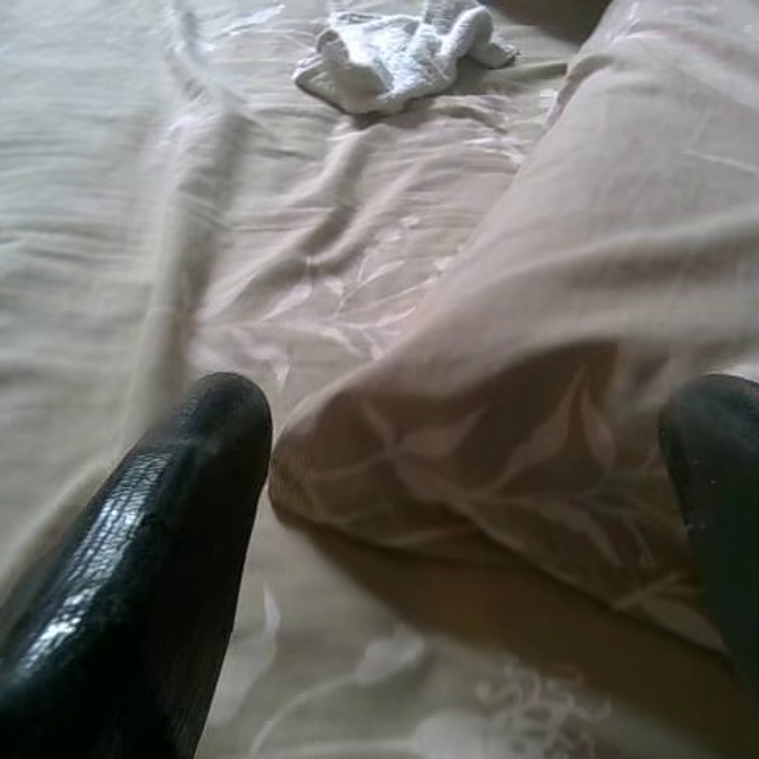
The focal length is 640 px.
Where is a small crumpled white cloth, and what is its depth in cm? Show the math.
Position in the image: (392, 46)
Edge pixels: (294, 73), (504, 43)
Size in the image = sqrt((504 - 294)^2 + (73 - 43)^2) = 212 px
Actual size ≈ 18.5 cm
Depth = focal length * actual size / size in the image = 640 * 18.5 / 212 = 55.8 cm
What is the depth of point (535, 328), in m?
0.211
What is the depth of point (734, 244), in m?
0.228
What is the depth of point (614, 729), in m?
0.220
